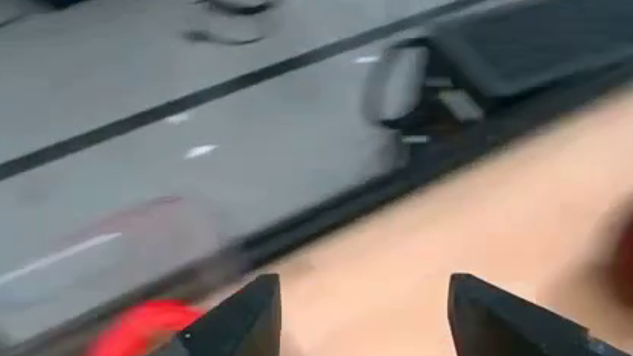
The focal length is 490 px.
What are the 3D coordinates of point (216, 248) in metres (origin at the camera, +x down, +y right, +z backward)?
(0.049, -0.068, -0.336)

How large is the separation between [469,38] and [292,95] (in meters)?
0.849

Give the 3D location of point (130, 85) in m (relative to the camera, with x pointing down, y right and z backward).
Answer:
(-0.321, -0.658, -1.772)

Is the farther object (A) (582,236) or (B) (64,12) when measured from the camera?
(B) (64,12)

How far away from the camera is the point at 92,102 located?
1.717 metres

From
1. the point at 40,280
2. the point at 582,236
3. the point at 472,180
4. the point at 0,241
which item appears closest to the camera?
the point at 40,280

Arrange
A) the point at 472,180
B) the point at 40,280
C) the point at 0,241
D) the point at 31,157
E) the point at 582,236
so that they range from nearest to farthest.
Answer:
the point at 40,280
the point at 582,236
the point at 472,180
the point at 0,241
the point at 31,157

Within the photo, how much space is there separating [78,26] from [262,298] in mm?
2218

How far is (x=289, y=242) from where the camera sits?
0.346 meters

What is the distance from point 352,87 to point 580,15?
84.5cm

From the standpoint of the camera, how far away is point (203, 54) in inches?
74.43

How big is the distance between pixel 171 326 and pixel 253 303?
16.7cm

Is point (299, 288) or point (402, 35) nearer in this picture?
point (299, 288)

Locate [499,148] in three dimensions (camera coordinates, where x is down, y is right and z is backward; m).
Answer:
(-0.024, 0.154, -0.417)

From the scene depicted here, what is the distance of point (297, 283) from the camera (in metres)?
0.337

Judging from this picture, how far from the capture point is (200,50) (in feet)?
6.247

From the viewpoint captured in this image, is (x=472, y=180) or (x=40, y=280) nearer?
(x=40, y=280)

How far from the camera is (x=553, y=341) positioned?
2.76 inches

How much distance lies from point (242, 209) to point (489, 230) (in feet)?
3.665

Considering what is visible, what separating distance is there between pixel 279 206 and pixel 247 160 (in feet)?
0.682

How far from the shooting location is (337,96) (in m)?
1.740

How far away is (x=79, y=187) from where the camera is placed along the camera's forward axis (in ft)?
4.847

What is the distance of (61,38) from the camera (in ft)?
6.404
